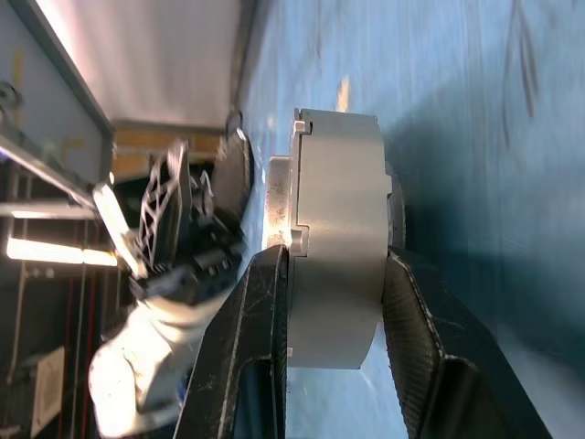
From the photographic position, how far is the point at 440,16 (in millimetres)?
125

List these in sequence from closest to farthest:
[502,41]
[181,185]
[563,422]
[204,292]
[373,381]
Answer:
[563,422] < [502,41] < [373,381] < [181,185] < [204,292]

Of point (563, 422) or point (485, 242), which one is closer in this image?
point (563, 422)

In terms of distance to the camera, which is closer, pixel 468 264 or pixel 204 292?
pixel 468 264

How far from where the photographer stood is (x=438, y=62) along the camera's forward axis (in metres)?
0.124

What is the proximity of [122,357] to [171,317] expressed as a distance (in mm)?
60

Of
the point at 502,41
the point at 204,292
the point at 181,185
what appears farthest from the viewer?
the point at 204,292

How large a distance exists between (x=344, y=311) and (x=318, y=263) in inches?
0.62

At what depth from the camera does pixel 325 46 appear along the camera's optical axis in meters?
0.248

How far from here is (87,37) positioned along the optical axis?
0.825 m

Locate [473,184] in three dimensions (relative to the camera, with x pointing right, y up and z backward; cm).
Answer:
(5.3, 1.1, -10.4)

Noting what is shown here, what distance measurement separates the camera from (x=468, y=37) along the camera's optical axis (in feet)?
0.362

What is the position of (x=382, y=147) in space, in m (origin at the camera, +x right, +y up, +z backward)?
(0.026, 0.020, -0.099)

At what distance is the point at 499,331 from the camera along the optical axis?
0.301 feet

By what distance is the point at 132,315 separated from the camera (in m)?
0.257

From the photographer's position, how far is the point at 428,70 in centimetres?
13.0

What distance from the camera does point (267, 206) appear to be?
0.108 metres

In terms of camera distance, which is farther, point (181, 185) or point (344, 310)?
point (181, 185)

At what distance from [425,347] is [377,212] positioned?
3.6 cm

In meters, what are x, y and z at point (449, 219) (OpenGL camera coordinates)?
(0.050, 0.001, -0.113)

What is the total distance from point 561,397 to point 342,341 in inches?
1.94

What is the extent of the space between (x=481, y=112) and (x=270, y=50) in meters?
0.432

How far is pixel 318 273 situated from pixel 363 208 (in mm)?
20
